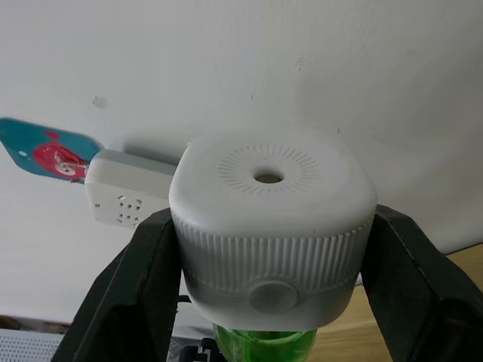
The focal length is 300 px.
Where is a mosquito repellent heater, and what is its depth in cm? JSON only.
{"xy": [272, 227], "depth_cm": 6.8}
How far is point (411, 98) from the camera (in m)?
0.174
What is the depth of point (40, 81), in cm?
18.6
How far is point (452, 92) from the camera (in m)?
0.168
